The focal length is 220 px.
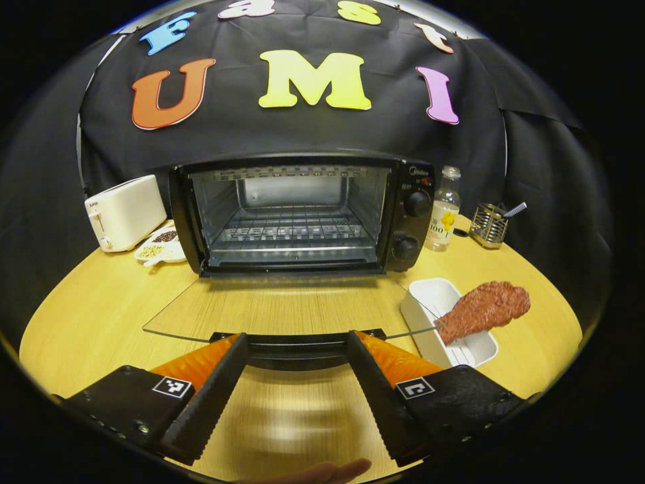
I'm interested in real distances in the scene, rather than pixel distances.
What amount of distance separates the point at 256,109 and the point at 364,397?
2.263ft

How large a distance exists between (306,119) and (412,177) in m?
0.431

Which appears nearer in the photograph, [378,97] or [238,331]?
[238,331]

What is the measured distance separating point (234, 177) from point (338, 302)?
0.700 ft

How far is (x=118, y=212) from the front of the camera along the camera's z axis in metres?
0.289

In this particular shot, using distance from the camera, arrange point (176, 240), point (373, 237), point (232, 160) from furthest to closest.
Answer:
point (176, 240) → point (373, 237) → point (232, 160)

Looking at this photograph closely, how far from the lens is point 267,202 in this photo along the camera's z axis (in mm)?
451

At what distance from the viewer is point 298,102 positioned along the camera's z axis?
0.475 meters

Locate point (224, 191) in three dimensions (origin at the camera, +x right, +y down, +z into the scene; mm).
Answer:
(-166, -99, 332)

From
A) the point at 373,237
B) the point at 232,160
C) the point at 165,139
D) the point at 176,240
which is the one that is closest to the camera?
the point at 232,160

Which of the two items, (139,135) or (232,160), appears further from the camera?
(139,135)

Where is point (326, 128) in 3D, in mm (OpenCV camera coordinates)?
(20, -361, 524)

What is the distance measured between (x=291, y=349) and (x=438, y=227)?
0.351 meters

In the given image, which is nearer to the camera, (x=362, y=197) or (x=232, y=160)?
(x=232, y=160)

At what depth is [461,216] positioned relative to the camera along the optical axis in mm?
568

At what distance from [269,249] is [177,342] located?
0.189 metres

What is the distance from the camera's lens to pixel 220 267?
27.4cm

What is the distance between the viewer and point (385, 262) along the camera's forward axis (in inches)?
11.08

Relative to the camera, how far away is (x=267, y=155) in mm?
206

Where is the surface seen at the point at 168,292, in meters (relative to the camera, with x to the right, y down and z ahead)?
(-0.228, 0.087, 0.254)

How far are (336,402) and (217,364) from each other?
118mm

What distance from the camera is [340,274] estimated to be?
0.292m

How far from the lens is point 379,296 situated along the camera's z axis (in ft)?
0.905
